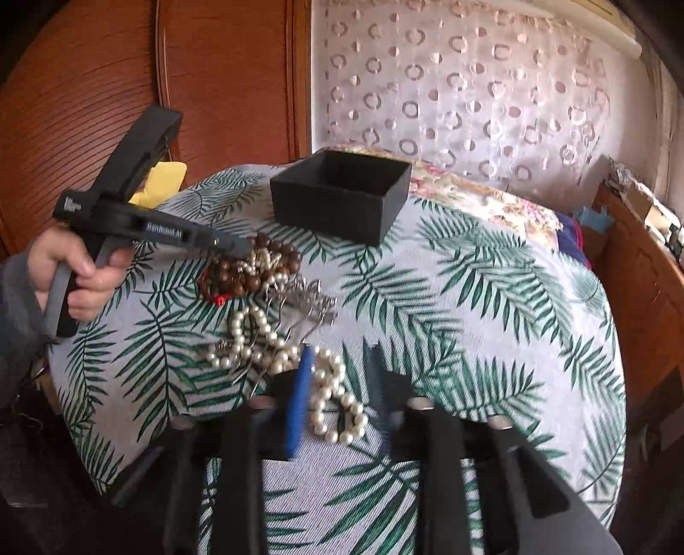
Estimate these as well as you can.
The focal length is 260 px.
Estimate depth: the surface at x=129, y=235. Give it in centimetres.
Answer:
Approximately 12.8 cm
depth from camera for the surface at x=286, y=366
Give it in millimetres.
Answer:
Approximately 168 mm
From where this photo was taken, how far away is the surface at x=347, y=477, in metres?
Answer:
Approximately 0.117 m
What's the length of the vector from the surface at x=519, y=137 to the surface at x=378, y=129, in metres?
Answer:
Approximately 1.132 m
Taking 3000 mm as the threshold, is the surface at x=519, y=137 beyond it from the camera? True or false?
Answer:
False
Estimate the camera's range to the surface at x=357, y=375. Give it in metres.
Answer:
Approximately 0.164 m
